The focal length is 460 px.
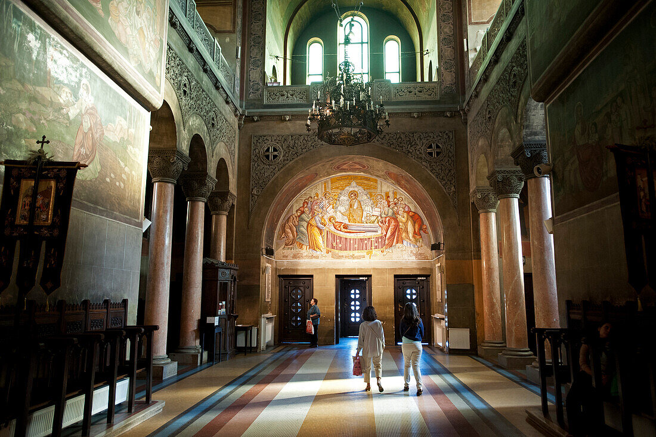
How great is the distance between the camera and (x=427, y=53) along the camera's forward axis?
1648 cm

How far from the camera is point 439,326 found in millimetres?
14461

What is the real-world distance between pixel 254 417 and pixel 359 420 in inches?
53.4

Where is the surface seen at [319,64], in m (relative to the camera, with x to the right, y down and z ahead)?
(-0.32, -6.06, 18.16)

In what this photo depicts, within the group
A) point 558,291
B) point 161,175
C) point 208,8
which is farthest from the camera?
point 208,8

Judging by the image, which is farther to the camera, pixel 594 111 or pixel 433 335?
pixel 433 335

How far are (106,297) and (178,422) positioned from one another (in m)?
1.89

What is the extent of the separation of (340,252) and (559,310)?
10.8 metres

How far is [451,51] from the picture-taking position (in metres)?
14.2

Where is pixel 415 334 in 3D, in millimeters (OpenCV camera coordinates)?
(1335, 1763, 7059)

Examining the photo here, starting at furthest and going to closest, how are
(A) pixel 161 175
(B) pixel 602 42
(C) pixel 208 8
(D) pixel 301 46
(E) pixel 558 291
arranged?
(D) pixel 301 46 → (C) pixel 208 8 → (A) pixel 161 175 → (E) pixel 558 291 → (B) pixel 602 42

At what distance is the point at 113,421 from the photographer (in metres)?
5.12

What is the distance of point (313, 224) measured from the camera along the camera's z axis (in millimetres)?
16734

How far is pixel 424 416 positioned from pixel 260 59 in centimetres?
1198

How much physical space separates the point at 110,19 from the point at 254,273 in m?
8.78

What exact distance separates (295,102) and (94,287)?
9.91 metres

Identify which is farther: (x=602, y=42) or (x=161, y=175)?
(x=161, y=175)

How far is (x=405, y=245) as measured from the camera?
54.5 feet

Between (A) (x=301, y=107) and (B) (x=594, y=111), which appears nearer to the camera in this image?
(B) (x=594, y=111)

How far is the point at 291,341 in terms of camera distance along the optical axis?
1636 centimetres

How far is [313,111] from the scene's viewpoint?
10.3 meters

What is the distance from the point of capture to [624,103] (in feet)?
15.7

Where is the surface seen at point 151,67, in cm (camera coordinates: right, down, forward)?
(-283, -241, 741)
